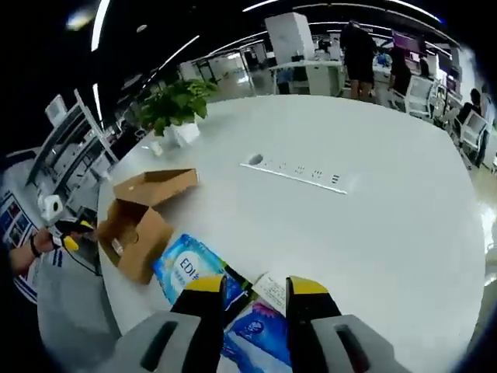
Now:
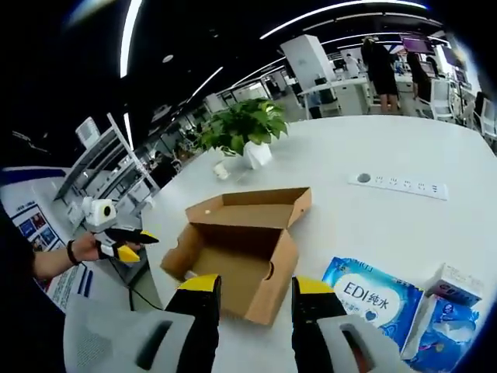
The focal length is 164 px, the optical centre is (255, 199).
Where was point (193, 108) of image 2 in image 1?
[165, 75]
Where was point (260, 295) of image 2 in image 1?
[127, 253]
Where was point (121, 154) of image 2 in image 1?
[86, 128]
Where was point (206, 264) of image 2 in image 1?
[126, 231]
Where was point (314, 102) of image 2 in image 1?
[286, 78]
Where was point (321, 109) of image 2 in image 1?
[291, 85]
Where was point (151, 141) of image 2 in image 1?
[121, 108]
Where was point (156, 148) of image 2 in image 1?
[124, 116]
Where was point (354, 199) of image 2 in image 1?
[235, 182]
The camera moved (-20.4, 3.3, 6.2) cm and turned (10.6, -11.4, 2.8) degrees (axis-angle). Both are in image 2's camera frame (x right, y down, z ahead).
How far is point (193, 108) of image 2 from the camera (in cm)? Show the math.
In image 1: (165, 75)
Lens distortion: too large to triangulate
Estimated depth ~ 485.3 cm
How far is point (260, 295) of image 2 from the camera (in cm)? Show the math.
In image 1: (127, 253)
Lens distortion: too large to triangulate
Estimated depth ~ 19.8 cm
